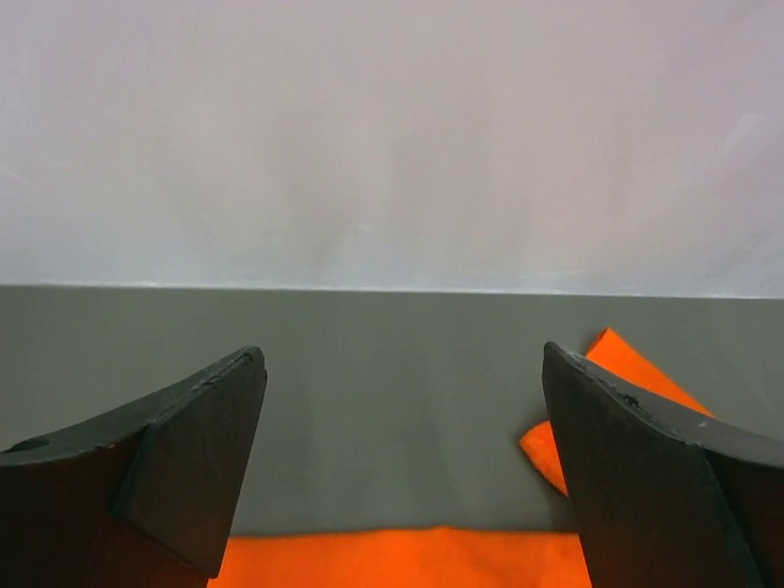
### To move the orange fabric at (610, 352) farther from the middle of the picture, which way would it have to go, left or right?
right

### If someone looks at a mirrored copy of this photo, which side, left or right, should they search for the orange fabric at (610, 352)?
left

